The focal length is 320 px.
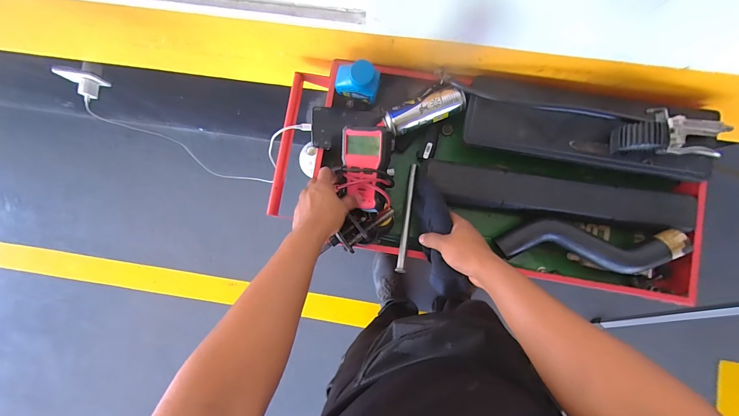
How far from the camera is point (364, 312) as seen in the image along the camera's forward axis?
128.2 centimetres

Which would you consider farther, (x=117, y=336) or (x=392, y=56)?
(x=117, y=336)

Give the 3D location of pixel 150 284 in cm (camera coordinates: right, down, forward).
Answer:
(-93.3, 32.4, 137.9)

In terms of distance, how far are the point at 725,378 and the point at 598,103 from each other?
1.477 m

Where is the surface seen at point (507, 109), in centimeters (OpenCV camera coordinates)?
(23.7, -16.9, 55.5)

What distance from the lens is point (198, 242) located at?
1384mm

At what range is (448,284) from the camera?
50.9 cm

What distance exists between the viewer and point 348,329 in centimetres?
125.0

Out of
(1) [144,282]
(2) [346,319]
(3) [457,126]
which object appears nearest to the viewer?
(3) [457,126]

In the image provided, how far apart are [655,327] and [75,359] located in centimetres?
248.9

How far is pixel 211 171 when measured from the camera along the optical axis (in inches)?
50.47

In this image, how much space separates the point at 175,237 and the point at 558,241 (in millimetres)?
1425

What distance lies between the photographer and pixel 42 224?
1.337m

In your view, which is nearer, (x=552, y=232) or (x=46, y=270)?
(x=552, y=232)

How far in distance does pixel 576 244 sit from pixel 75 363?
6.126ft

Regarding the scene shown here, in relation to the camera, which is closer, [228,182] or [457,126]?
[457,126]

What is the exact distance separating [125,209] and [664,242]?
176.1 centimetres

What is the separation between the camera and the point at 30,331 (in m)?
1.300

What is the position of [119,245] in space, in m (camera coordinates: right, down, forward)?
(-1.079, 0.161, 1.396)

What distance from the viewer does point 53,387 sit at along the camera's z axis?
135.4 centimetres

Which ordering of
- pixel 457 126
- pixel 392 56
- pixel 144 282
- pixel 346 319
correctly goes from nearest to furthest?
pixel 392 56
pixel 457 126
pixel 346 319
pixel 144 282

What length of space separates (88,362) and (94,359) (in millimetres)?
25

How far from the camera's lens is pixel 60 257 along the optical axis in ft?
4.396
